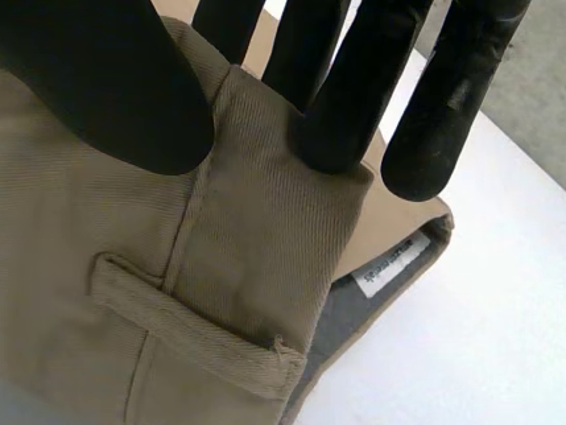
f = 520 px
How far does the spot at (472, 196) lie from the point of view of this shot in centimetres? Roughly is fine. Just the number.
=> 48
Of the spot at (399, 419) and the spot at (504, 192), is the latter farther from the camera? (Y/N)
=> Y.
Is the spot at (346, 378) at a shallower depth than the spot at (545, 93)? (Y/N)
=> Y.
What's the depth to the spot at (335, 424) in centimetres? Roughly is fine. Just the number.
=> 23
